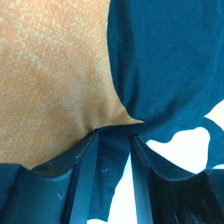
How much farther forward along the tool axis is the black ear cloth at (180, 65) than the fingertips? Roughly 0.039 m.
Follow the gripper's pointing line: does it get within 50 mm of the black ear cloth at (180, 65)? No.
